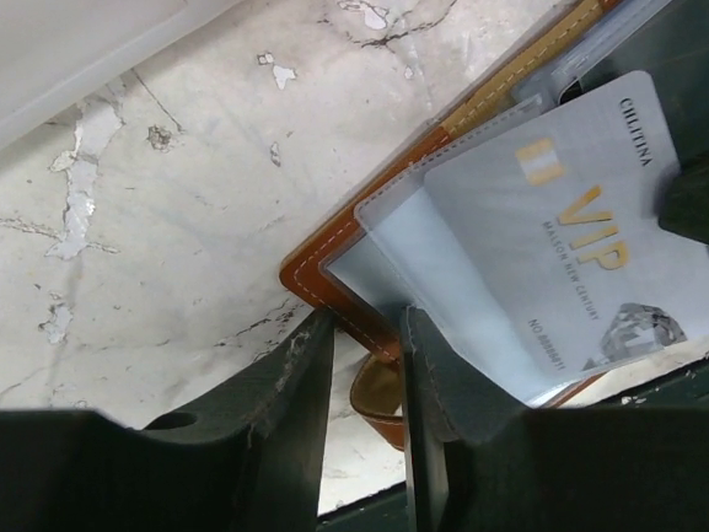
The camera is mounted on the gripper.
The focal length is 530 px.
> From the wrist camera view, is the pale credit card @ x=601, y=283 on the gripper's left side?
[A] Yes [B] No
B
